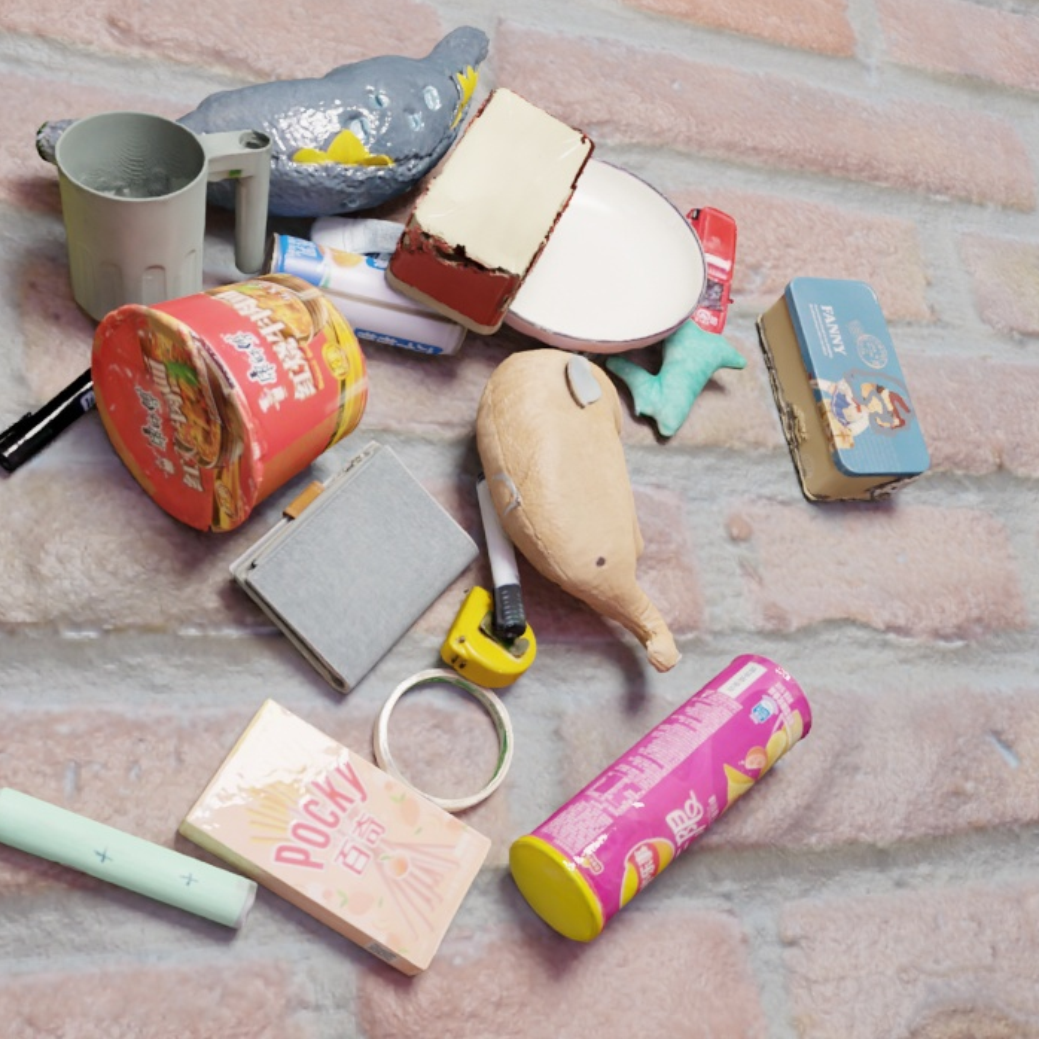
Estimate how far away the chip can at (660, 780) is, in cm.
84.3
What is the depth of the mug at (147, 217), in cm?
82.6
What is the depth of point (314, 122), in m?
0.871
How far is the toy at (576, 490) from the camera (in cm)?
88.3
